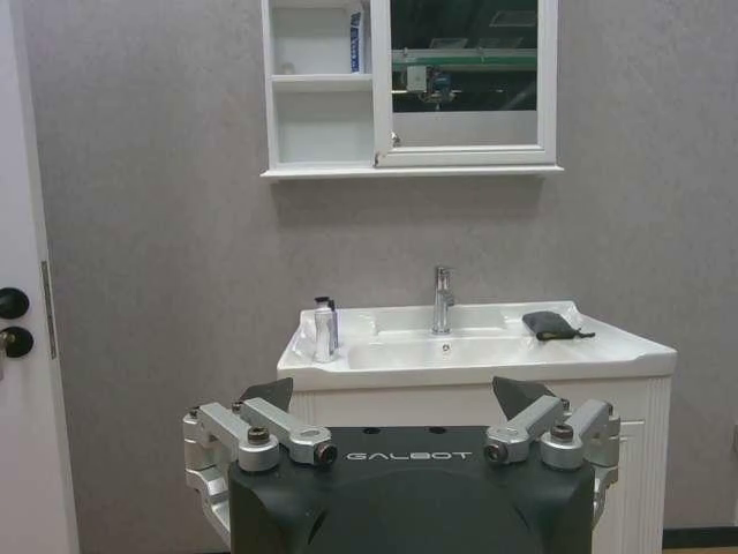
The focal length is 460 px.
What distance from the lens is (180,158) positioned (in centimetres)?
121.9

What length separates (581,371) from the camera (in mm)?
855

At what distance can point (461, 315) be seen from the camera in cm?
127.8

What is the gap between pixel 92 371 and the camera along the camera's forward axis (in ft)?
4.205

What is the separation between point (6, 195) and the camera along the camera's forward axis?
693mm

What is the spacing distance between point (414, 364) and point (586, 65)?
0.932m

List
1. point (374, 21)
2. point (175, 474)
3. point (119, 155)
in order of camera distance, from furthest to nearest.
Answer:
point (175, 474) > point (119, 155) > point (374, 21)

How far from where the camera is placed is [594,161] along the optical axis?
1.257m

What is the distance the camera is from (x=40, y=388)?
73.3cm

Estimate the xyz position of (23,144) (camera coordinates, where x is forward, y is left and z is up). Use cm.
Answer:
(69.0, 53.2, 21.2)

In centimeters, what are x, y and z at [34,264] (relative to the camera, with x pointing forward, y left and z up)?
(71.0, 53.1, 2.9)

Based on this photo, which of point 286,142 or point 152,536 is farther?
point 152,536

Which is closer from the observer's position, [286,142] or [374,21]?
[374,21]

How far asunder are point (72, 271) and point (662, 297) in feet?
5.493

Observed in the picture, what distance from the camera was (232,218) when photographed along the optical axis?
124.3 cm

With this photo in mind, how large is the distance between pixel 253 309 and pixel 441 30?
885 mm

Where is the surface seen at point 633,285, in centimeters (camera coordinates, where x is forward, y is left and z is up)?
(130.3, -75.8, -0.8)

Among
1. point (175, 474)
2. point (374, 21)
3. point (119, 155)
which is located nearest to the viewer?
point (374, 21)

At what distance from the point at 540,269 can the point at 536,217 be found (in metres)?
0.147

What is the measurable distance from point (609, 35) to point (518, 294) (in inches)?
29.15

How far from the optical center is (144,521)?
1346 millimetres

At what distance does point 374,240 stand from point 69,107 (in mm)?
883
